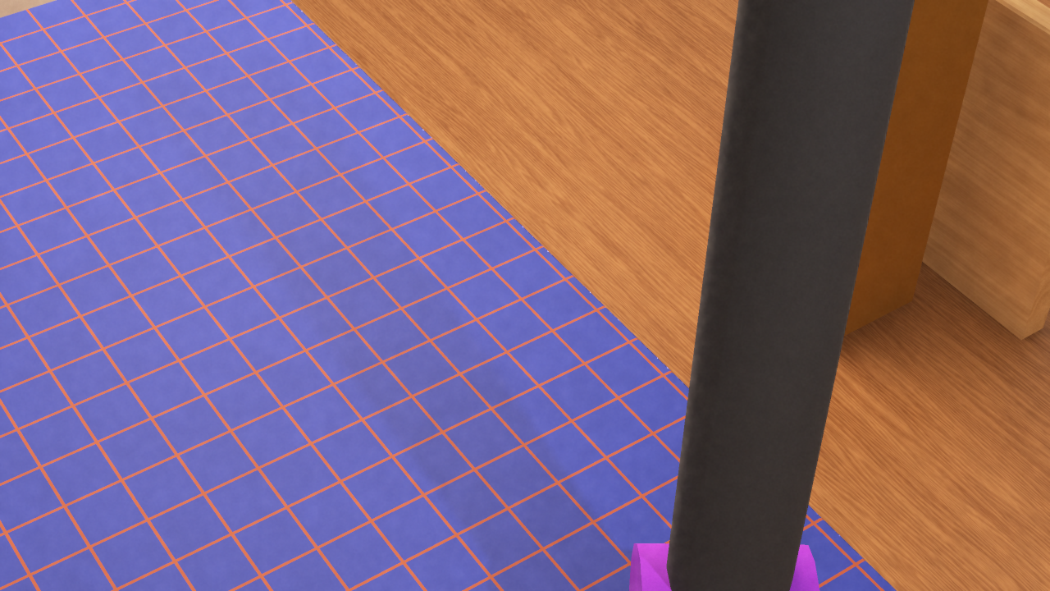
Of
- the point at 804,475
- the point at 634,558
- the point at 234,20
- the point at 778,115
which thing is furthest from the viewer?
the point at 234,20

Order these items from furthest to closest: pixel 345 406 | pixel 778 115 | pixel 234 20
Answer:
1. pixel 234 20
2. pixel 345 406
3. pixel 778 115

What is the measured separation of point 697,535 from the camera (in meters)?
0.810

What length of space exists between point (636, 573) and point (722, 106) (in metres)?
2.160

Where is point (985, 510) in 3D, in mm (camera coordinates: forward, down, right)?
(2303, 300, 644)

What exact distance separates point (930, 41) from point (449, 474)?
4.285 feet

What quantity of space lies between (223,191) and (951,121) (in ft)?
4.362

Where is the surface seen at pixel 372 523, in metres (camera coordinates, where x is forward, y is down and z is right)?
(1.102, 0.152, -0.102)

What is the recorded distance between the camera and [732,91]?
0.656 meters

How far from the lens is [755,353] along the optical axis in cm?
71.5

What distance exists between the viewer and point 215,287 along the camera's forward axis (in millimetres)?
1265

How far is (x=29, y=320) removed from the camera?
1.234 meters

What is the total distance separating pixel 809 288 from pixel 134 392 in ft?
2.100

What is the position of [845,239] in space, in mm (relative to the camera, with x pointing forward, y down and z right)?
(677, -23, 132)

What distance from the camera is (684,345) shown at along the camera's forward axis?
2527 millimetres

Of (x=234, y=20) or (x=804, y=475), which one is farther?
(x=234, y=20)

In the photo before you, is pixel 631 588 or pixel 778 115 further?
pixel 631 588

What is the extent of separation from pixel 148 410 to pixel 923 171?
150.7 centimetres

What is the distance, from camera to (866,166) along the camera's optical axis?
0.656 m

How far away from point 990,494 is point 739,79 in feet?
5.946

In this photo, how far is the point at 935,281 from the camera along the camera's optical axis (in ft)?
8.685

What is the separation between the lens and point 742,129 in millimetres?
653

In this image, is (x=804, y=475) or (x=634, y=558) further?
(x=634, y=558)
